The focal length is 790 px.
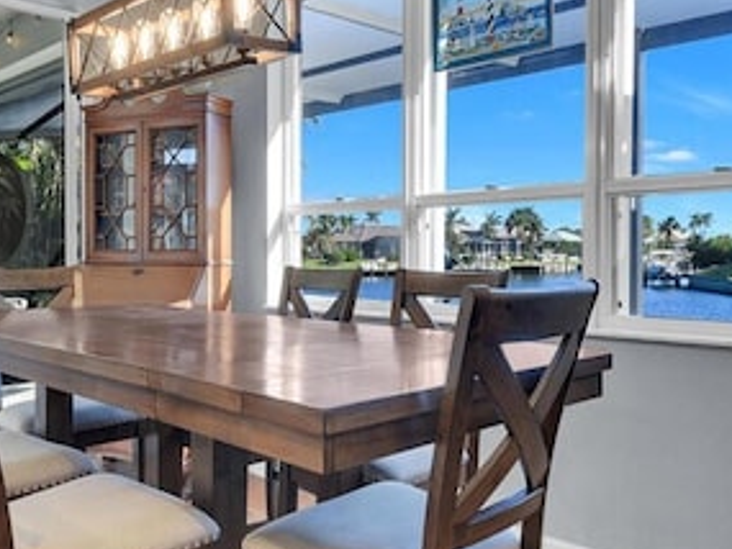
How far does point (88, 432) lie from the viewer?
96.3 inches

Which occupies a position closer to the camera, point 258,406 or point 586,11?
point 258,406

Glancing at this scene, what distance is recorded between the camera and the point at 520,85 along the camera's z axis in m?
3.05

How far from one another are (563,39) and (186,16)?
1.41 m

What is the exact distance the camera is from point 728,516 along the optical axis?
2408 mm

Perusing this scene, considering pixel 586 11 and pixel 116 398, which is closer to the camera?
pixel 116 398

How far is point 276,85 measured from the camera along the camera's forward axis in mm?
3983

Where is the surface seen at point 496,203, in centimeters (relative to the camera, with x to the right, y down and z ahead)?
(51, -28, 313)

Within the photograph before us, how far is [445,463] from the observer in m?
1.21

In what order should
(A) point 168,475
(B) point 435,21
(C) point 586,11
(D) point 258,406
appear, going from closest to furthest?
(D) point 258,406 < (A) point 168,475 < (C) point 586,11 < (B) point 435,21

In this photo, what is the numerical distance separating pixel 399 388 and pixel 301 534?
0.35m

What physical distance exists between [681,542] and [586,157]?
128cm

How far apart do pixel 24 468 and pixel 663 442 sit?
1.88m

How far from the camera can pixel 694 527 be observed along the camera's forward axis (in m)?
2.48

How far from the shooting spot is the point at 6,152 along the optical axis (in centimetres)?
424

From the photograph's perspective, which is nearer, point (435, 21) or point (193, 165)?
point (435, 21)

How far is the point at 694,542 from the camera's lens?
2.48 meters

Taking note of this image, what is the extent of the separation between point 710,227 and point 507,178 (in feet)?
2.57

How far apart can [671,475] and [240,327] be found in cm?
142

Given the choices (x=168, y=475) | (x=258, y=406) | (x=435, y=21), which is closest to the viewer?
(x=258, y=406)

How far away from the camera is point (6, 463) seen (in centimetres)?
185

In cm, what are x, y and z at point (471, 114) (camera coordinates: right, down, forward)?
(42, -66, 325)

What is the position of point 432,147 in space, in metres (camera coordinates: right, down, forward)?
(0.28, -0.55, 3.40)
